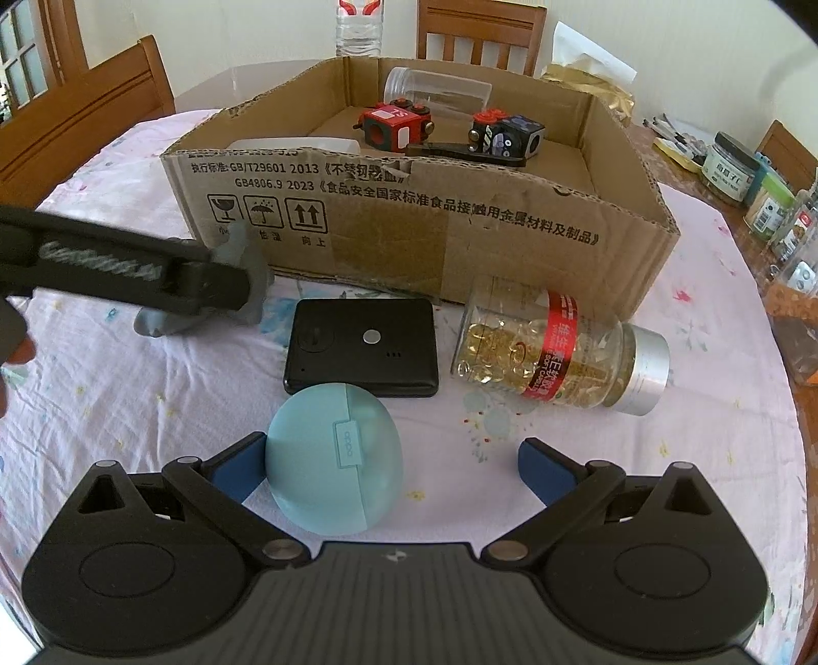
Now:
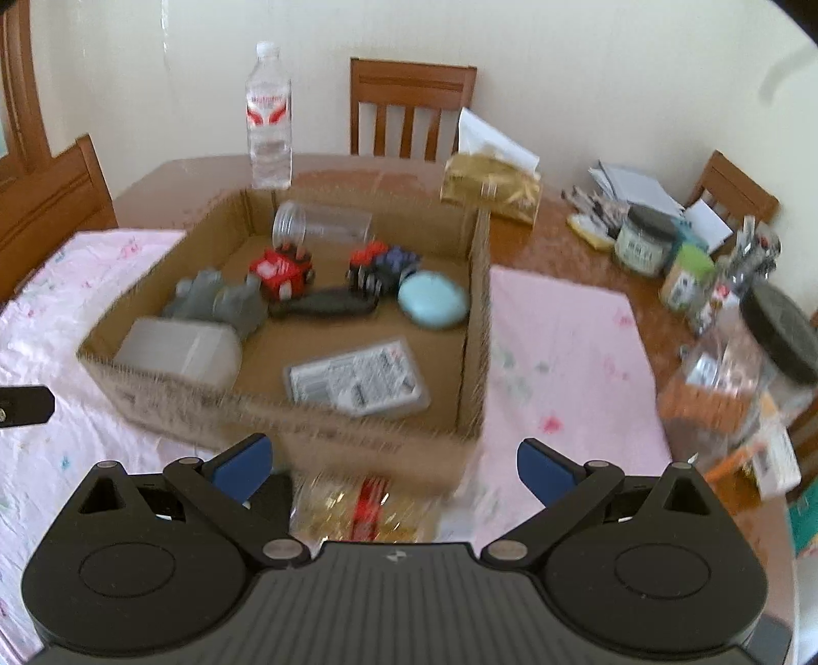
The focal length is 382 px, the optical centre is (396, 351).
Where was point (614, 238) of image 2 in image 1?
[700, 164]
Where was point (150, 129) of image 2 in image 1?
[202, 57]
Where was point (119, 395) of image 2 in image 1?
[210, 206]
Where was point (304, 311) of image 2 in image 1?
[433, 151]
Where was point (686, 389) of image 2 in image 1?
[788, 292]
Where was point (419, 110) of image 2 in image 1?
[488, 45]
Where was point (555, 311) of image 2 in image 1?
hidden
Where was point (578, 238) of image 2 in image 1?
[667, 158]
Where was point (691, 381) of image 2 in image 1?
[791, 286]
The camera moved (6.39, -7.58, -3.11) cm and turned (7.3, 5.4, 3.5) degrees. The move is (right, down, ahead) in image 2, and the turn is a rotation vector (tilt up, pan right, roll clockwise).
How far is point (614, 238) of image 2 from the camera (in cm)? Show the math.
Match in image 1: (700, 164)
Lens distortion: too large to triangulate
Depth ≈ 45.4 cm
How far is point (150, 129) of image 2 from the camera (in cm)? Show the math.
Match in image 1: (202, 57)
Lens distortion: too large to triangulate
Depth ≈ 110.7 cm
